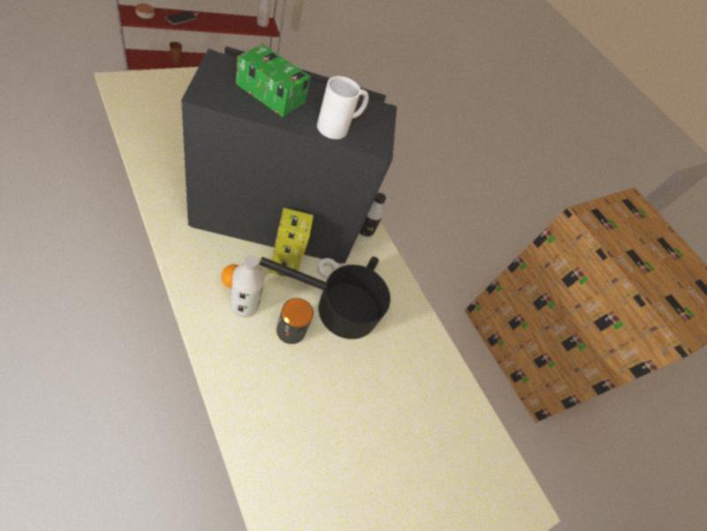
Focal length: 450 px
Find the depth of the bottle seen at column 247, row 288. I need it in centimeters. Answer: 100.0
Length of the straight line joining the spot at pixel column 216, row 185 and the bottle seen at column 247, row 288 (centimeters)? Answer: 26.4
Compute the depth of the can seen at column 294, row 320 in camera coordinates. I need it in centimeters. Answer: 102.6
